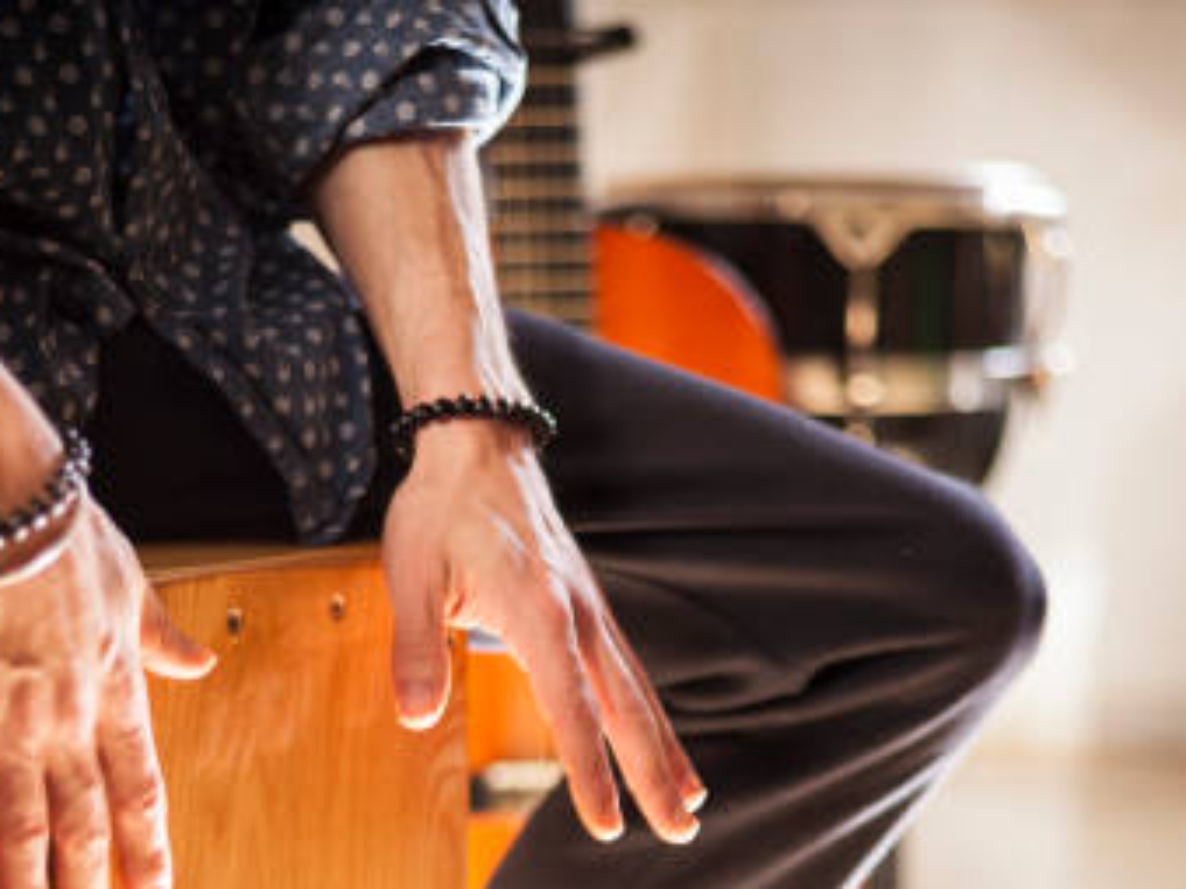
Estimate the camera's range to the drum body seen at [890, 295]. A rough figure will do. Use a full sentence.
In this image, the depth of the drum body seen at [890, 295] is roughly 79in.

